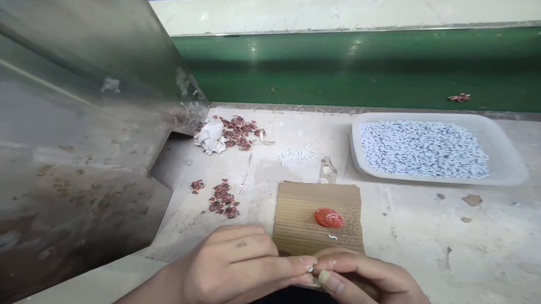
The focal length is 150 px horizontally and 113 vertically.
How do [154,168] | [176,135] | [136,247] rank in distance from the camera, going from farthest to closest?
[176,135]
[154,168]
[136,247]

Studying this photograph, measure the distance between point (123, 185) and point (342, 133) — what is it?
39.1cm

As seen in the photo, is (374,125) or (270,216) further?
(374,125)

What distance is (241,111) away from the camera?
13.95 inches

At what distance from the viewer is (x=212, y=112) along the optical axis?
1.167 ft

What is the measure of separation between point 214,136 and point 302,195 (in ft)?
0.723

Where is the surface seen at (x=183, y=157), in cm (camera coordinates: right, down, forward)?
(-19.0, 1.5, 30.0)

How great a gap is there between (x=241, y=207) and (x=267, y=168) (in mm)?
109

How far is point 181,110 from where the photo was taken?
252mm

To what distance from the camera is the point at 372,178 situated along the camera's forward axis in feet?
0.955

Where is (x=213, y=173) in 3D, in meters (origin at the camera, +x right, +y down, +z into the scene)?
(-0.115, 0.057, 0.283)

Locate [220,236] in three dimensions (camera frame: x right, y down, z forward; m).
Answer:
(-0.047, 0.106, 0.128)

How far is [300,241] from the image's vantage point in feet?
0.751

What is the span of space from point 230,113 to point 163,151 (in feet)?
0.637

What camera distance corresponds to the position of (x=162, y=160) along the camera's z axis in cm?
29.5

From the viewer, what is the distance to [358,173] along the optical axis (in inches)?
11.64

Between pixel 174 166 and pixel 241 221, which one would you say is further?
pixel 174 166

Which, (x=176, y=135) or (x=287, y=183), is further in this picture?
(x=176, y=135)

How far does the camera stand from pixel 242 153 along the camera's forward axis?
1.002 feet

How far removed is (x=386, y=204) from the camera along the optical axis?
0.269 m

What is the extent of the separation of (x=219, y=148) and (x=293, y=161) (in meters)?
0.155

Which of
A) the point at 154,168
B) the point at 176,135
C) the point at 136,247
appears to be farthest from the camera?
the point at 176,135

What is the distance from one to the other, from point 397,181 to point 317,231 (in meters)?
0.188
